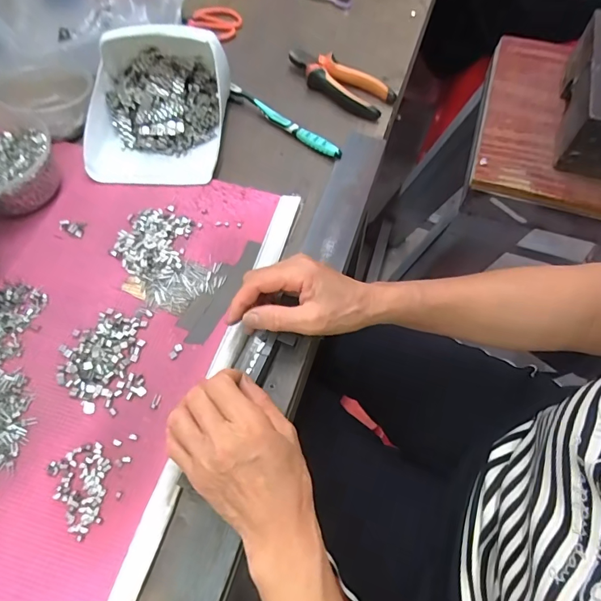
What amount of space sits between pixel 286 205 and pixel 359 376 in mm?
266

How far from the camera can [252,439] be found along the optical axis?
287 mm

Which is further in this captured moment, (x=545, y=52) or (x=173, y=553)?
(x=545, y=52)

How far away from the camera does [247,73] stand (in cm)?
61.3

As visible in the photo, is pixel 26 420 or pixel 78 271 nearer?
pixel 26 420

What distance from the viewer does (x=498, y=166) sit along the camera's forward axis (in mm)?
540

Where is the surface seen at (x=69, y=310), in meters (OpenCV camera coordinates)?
(-0.226, 0.010, 0.415)

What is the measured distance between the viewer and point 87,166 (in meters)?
0.47

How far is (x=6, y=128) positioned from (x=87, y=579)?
458mm

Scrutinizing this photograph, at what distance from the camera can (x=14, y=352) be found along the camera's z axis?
39.3 cm

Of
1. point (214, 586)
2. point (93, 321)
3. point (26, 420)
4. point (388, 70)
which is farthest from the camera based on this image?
point (388, 70)

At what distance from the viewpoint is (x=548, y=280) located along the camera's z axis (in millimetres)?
376

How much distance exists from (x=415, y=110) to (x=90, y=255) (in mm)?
1227

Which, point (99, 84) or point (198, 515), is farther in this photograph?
point (99, 84)

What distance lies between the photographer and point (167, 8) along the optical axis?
61.4 centimetres

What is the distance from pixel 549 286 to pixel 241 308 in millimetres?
270

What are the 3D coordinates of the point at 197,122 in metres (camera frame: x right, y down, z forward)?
(-0.122, -0.209, 0.499)

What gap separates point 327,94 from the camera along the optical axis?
0.54 meters

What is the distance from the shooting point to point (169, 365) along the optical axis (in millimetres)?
386

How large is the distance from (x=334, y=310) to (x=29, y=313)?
0.971 ft

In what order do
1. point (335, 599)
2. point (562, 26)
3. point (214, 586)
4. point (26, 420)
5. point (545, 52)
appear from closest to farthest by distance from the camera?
point (335, 599) → point (214, 586) → point (26, 420) → point (545, 52) → point (562, 26)

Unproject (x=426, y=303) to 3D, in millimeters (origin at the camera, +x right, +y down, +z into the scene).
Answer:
(112, 3, 378)

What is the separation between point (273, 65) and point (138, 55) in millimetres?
180
